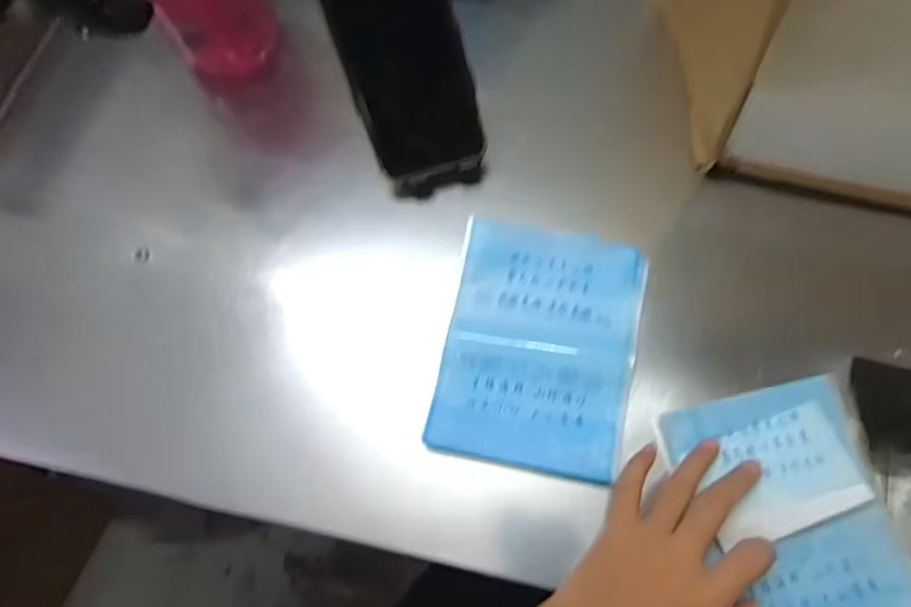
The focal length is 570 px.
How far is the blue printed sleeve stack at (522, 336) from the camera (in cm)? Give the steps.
Opposite edges: (564, 233), (517, 469)
Physical span ≈ 15.9 cm
Span in pixels = √((564 − 517)² + (469 − 233)²) = 241 px
Distance from the camera = focal length × physical span ÷ span in pixels = 570 × 15.9 ÷ 241 = 37.6 cm
